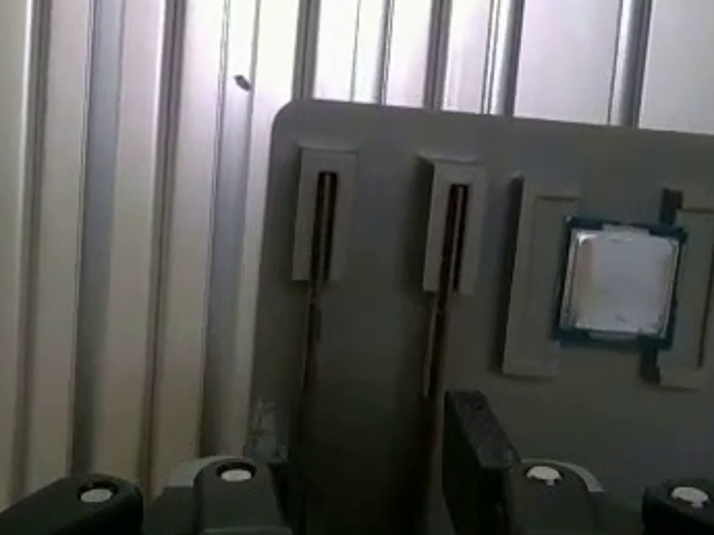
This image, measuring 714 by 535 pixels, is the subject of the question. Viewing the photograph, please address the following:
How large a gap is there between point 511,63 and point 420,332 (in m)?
0.086

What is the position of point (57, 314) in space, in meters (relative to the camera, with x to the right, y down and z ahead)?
(-0.092, 0.014, 0.249)

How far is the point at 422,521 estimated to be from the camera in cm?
25.1

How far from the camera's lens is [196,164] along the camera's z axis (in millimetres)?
244

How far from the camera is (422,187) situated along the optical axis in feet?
0.790

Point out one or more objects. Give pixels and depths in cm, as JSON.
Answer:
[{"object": "ram", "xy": [312, 334], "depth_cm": 24.6}, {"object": "gray tray", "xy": [372, 152], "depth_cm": 23.9}]

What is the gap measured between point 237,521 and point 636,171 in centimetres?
18.3

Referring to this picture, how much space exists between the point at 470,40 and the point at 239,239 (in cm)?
9.2

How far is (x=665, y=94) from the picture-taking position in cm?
25.0

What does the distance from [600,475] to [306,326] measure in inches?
4.08

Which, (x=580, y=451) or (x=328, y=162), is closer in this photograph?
(x=328, y=162)

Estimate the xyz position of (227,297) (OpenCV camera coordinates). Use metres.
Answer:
(-0.040, 0.009, 0.253)

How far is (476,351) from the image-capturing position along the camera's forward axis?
0.253m

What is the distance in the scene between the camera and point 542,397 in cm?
25.8

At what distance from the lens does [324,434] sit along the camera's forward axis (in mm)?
254

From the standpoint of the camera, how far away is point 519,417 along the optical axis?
0.258 meters

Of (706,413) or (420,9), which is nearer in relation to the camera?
(420,9)

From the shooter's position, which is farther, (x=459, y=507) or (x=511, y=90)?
(x=511, y=90)
